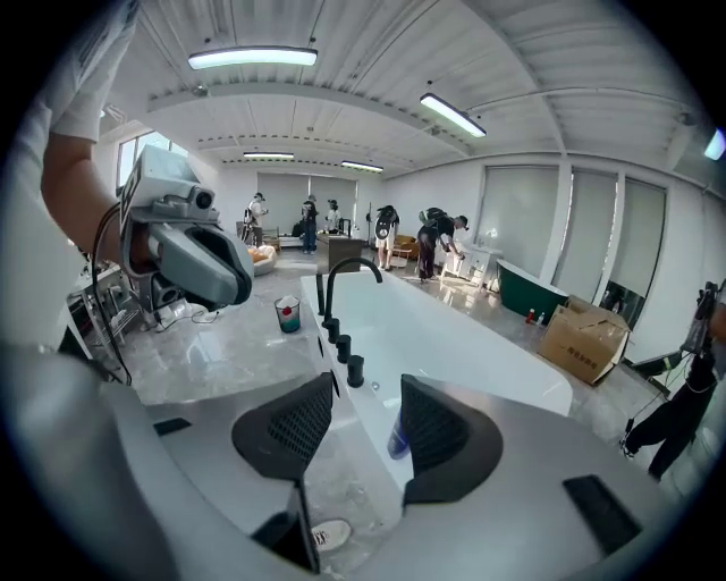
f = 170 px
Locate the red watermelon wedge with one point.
Not in this picture
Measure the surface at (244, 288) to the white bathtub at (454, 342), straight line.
Approximately 1.00 m
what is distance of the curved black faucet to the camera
Approximately 0.65 m
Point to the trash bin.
(288, 316)
